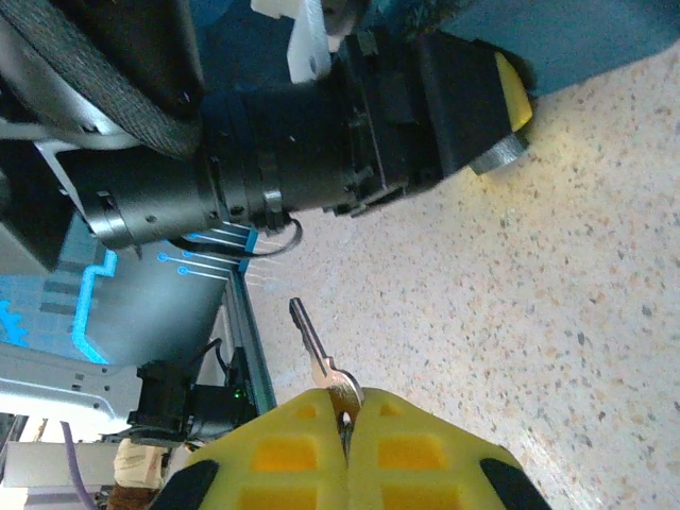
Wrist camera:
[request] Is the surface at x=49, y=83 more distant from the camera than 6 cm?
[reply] Yes.
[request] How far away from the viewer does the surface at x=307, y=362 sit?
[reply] Roughly 0.399 m.
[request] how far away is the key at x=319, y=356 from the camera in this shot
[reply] Roughly 0.095 m.
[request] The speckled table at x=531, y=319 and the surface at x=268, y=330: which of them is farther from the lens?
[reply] The surface at x=268, y=330.
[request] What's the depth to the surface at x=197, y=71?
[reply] Roughly 0.128 m.
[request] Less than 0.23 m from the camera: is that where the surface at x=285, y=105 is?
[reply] Yes.
